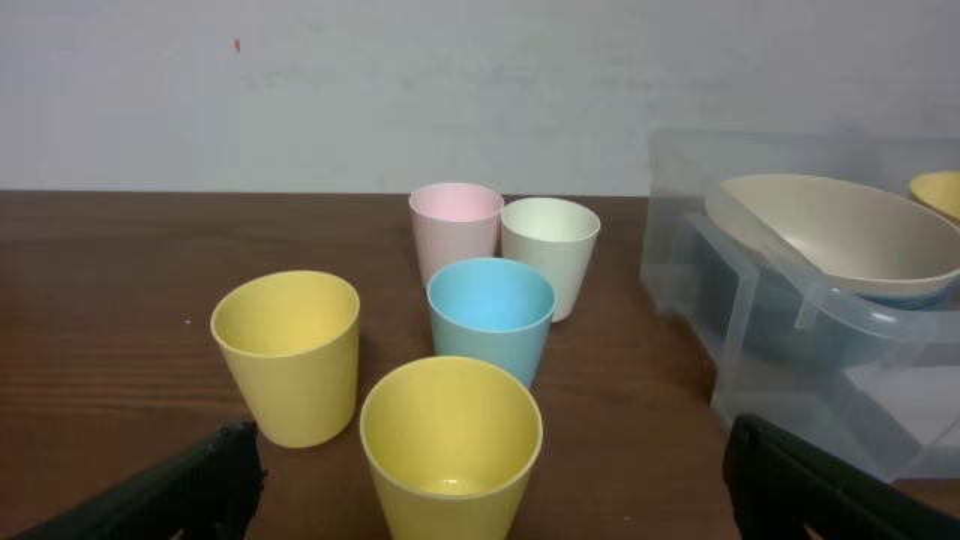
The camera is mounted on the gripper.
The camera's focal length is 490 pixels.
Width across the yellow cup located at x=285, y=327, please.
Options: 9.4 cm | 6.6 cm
6.6 cm
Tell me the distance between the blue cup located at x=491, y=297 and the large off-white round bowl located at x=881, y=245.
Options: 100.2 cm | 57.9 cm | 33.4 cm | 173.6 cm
33.4 cm
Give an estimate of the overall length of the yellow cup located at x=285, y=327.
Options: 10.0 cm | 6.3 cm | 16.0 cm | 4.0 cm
10.0 cm
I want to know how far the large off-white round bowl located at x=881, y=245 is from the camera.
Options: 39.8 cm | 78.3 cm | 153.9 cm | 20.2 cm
39.8 cm
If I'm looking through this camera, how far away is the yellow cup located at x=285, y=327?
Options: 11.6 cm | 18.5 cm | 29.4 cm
29.4 cm
